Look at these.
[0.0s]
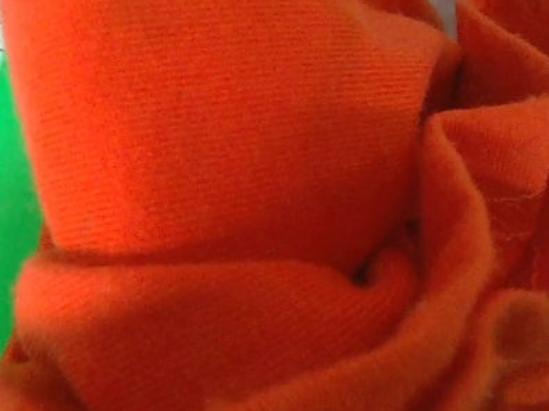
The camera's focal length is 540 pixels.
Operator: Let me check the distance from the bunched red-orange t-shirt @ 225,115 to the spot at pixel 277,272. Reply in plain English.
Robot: Approximately 2.1 centimeters.
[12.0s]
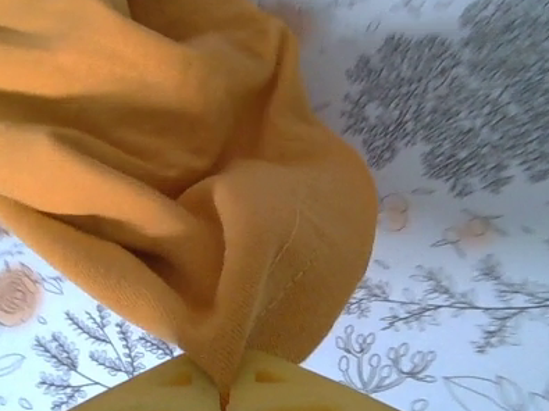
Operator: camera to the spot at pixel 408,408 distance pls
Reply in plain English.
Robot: Roughly 20.6 centimeters.
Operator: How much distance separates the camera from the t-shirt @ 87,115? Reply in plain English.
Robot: Somewhere near 16.5 centimeters.
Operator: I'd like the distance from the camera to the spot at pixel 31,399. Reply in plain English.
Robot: It's about 23.7 centimeters away.
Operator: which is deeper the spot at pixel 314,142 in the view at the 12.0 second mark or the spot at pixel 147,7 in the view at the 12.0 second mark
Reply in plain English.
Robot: The spot at pixel 147,7 in the view at the 12.0 second mark, by depth.
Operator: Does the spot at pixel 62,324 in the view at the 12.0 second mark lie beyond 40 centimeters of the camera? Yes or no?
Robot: no
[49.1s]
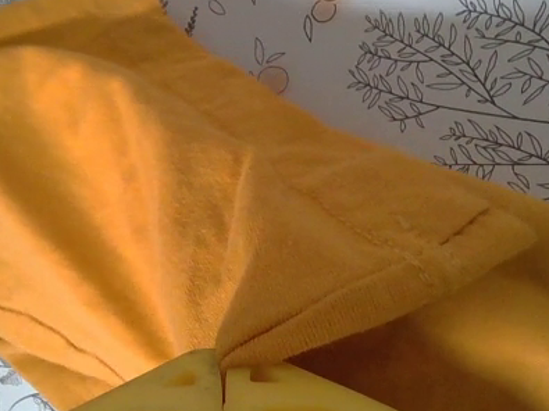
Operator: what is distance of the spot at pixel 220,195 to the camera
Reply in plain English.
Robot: I'd estimate 13.8 centimeters.
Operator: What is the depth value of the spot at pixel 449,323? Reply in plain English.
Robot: It's roughly 13.1 centimeters from the lens.
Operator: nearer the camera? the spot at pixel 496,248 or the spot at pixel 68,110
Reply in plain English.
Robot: The nearer one is the spot at pixel 496,248.
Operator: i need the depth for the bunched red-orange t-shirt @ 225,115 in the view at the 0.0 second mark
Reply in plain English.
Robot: Its depth is about 6.8 centimeters.
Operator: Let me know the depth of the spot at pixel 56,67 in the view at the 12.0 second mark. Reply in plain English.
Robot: Maybe 16.2 centimeters.
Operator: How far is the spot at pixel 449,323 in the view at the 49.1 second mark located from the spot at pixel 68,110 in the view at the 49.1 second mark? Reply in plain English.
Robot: approx 12.8 centimeters
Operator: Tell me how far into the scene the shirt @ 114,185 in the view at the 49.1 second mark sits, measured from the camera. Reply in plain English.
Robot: Estimated at 16.6 centimeters.
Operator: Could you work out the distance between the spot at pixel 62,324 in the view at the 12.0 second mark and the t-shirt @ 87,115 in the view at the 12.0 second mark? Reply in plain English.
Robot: Around 11.8 centimeters.
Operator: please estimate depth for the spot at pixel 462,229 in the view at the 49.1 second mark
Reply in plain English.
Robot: It's roughly 12.2 centimeters from the lens.
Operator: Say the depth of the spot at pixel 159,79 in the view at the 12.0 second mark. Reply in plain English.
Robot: I'd say 16.4 centimeters.
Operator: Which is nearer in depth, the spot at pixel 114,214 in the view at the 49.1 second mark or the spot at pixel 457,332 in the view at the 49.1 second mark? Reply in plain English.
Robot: The spot at pixel 457,332 in the view at the 49.1 second mark is closer.
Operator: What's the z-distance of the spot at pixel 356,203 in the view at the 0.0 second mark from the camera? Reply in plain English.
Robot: Roughly 8.0 centimeters.
